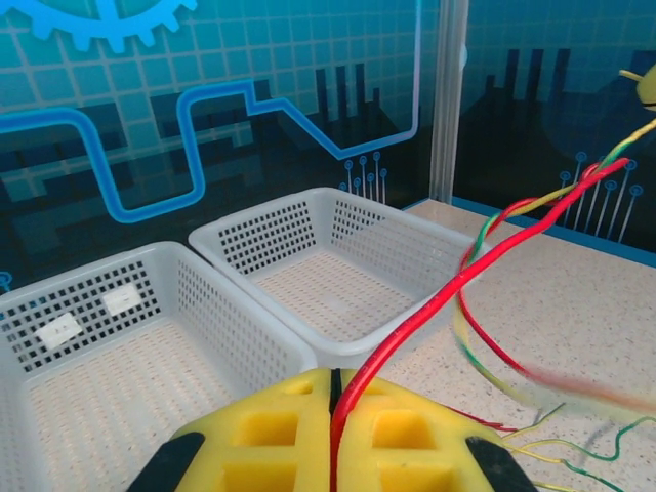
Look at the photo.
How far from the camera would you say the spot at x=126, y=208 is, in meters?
Around 0.513 meters
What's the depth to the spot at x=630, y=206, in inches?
Around 25.9 inches
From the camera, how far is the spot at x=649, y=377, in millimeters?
Around 423 millimeters
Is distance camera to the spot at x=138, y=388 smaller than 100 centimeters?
Yes
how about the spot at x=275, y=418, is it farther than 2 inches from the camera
Yes
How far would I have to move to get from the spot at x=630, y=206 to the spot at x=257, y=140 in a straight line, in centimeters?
Around 62.1 centimeters
